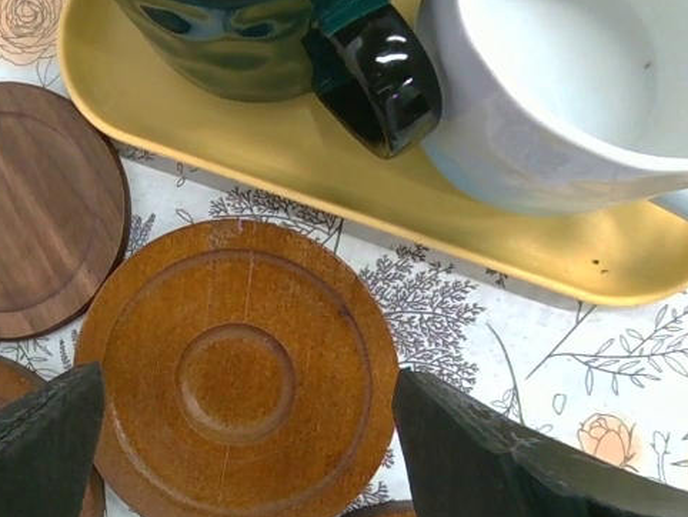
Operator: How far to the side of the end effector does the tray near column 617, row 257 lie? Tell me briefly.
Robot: Probably 118 mm right.
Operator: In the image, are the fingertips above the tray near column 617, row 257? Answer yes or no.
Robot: No.
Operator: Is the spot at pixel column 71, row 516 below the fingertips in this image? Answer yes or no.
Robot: Yes.
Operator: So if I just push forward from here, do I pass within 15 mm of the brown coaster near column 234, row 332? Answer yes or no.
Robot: No.
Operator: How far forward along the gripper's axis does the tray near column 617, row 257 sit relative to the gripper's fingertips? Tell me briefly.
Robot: Something like 58 mm.
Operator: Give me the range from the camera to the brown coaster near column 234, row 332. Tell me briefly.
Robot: It's about 207 mm away.
